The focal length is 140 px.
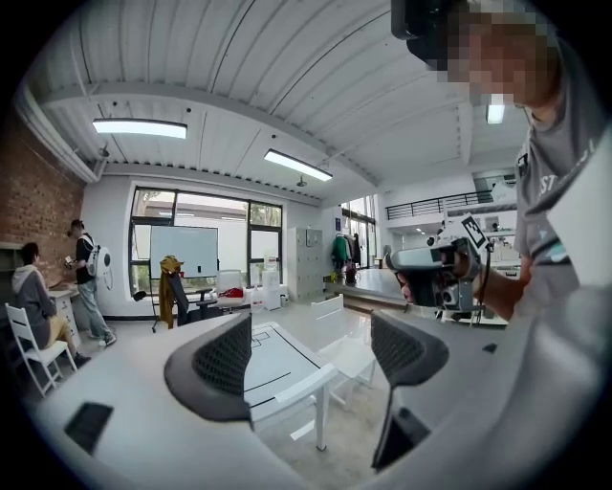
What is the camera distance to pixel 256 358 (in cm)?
55.4

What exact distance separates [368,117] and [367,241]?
590.8 centimetres

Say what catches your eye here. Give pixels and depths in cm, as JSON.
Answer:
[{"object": "worktop", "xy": [277, 368], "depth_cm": 50.0}]

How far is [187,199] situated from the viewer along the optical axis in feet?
8.18

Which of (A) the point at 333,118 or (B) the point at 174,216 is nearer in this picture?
(A) the point at 333,118

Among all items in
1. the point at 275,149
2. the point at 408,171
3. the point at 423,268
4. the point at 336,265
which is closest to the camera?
the point at 423,268

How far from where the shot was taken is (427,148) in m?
1.73

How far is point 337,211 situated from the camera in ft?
16.56

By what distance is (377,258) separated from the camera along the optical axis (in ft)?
22.32

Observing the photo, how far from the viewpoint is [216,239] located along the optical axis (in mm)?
2381

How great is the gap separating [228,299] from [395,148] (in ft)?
11.98

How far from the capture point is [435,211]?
5.58 m

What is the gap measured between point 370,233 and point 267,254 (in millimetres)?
5605

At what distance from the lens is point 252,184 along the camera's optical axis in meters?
3.04

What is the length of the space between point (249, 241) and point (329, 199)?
8.262ft

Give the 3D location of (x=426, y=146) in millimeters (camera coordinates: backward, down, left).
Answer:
(-1689, -1585, -1938)

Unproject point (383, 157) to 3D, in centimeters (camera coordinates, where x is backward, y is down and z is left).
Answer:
(-217.2, -153.9, -134.7)

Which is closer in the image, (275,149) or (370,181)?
(275,149)
